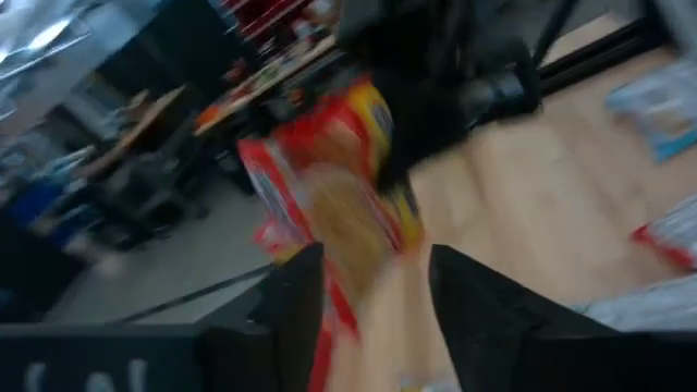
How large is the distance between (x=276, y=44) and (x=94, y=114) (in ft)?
7.07

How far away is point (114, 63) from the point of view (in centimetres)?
372.5

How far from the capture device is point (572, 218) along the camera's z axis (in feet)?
1.49

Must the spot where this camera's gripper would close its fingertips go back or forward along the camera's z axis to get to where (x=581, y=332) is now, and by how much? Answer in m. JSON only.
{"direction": "back", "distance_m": 0.053}

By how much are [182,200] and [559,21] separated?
4.09 m

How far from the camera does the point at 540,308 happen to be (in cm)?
6.5

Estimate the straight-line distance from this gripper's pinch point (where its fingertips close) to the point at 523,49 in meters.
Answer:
0.18

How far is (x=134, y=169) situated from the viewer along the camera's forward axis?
380.1 centimetres

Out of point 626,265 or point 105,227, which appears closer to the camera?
point 626,265

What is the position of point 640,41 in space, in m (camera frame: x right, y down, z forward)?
(0.486, -0.265, 0.585)

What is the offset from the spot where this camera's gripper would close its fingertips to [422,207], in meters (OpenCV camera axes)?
(0.116, -0.006, 0.520)

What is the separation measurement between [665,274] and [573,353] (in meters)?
0.43

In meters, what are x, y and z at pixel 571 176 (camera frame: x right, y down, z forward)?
(0.314, -0.033, 0.499)

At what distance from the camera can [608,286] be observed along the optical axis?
1.235 feet

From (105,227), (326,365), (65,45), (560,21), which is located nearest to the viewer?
(326,365)

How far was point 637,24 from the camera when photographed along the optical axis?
0.59m

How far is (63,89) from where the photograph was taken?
375.9 cm

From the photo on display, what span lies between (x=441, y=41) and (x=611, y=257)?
0.33 meters

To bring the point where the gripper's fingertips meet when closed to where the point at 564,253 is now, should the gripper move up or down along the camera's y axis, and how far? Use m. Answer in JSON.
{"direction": "down", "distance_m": 0.046}

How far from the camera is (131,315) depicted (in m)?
3.17

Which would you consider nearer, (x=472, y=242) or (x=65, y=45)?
(x=472, y=242)

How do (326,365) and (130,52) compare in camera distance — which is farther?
(130,52)

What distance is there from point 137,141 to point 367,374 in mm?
4125

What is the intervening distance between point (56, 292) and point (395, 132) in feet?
16.98

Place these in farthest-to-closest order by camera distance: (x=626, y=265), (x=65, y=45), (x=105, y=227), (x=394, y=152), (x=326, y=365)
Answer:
(x=105, y=227) > (x=65, y=45) > (x=326, y=365) > (x=626, y=265) > (x=394, y=152)

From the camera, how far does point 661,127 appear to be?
1.420 ft

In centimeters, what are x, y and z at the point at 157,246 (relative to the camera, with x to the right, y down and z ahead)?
(-224.5, 54.1, 405.7)
